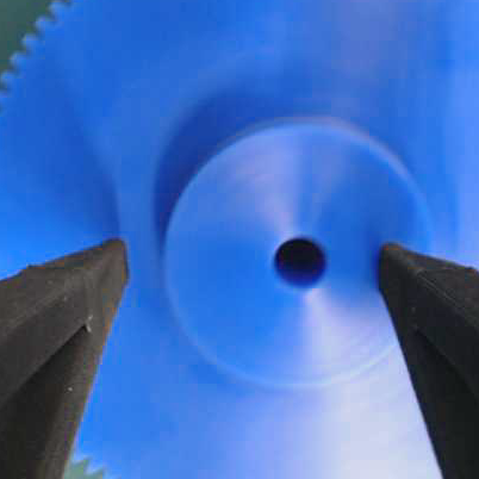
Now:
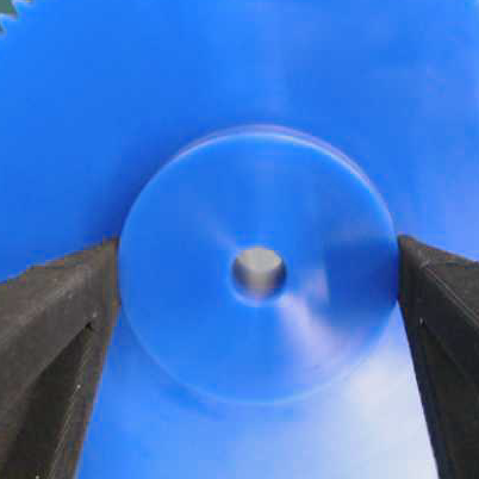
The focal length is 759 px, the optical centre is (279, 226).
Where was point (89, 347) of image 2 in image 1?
on the gripper
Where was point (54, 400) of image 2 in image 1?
on the gripper
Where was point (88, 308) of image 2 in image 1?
on the gripper
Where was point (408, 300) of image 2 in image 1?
on the gripper
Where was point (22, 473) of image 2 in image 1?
on the gripper
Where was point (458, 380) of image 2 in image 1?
on the gripper
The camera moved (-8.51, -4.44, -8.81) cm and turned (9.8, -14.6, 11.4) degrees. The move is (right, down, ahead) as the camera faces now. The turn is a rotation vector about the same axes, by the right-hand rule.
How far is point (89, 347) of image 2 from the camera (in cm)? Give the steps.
In image 1: it moves with the camera, so can't triangulate
Depth ≈ 14.2 cm
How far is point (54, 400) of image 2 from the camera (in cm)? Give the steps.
In image 1: it moves with the camera, so can't triangulate
Depth ≈ 13.3 cm
